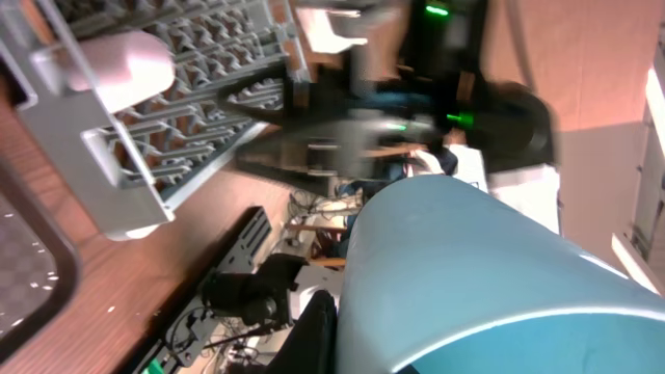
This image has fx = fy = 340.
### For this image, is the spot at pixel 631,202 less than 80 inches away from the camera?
No

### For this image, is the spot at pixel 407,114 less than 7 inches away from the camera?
No

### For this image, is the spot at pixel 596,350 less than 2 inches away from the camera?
No

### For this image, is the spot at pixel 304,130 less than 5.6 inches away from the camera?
No

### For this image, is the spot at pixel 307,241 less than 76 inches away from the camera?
No

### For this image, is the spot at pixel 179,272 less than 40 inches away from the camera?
Yes

